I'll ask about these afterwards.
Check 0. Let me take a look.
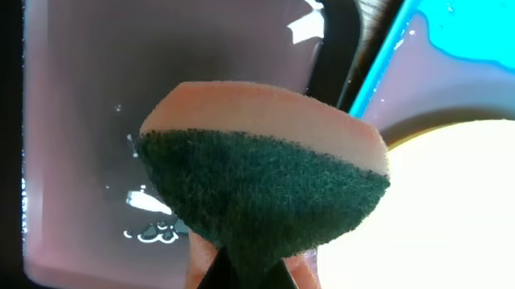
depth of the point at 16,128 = 22.3 cm.
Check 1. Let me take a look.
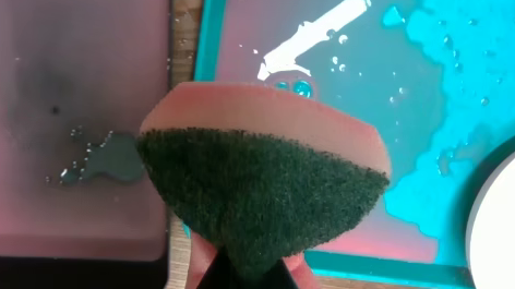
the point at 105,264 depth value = 29.5 cm.
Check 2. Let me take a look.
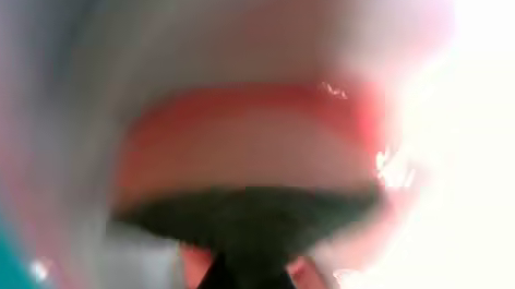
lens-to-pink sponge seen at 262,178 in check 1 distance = 7.3 cm.
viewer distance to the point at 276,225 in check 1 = 7.7 cm.
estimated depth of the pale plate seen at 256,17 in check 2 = 7.2 cm.
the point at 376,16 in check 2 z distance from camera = 7.1 cm.
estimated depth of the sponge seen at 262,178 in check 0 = 7.2 cm.
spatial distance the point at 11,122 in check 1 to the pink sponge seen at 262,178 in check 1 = 26.8 cm.
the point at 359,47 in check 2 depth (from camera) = 7.4 cm.
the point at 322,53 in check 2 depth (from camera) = 7.5 cm.
